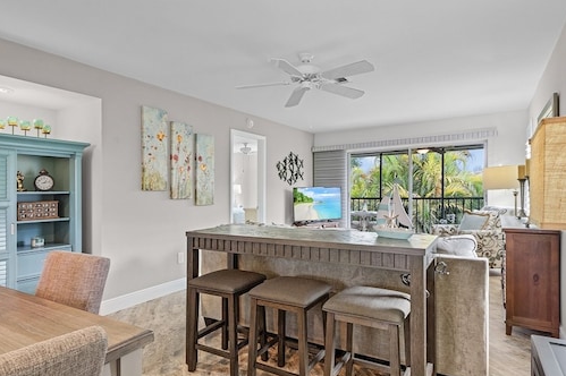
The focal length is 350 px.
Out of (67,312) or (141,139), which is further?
(141,139)

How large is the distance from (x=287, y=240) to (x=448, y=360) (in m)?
1.20

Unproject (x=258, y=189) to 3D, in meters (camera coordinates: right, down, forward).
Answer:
(-0.43, 0.03, 6.00)

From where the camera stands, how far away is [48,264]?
5.67 feet

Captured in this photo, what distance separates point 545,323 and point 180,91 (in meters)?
4.19

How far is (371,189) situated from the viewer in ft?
23.6

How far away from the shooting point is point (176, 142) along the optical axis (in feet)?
13.8

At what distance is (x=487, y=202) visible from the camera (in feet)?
19.5

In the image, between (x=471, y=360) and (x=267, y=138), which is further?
(x=267, y=138)

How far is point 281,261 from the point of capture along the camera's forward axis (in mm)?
2603

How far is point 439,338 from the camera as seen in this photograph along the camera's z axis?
2.17 meters

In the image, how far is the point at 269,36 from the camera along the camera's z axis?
274 centimetres

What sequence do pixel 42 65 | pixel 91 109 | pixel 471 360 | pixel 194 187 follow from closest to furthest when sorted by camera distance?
pixel 471 360 < pixel 42 65 < pixel 91 109 < pixel 194 187

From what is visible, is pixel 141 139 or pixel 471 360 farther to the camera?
pixel 141 139

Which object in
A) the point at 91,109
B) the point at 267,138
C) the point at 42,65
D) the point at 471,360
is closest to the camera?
the point at 471,360

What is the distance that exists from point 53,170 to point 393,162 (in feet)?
18.3

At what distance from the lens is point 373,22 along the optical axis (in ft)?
8.34

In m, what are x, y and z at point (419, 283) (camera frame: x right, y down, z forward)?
(0.67, 0.47, 1.76)

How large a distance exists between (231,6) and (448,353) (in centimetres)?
255

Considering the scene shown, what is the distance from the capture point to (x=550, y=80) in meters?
3.26

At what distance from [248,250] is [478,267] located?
1347 millimetres

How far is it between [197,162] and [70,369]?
12.9 ft

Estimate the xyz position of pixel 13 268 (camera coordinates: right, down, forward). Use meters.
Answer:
(-2.39, 0.72, 3.05)
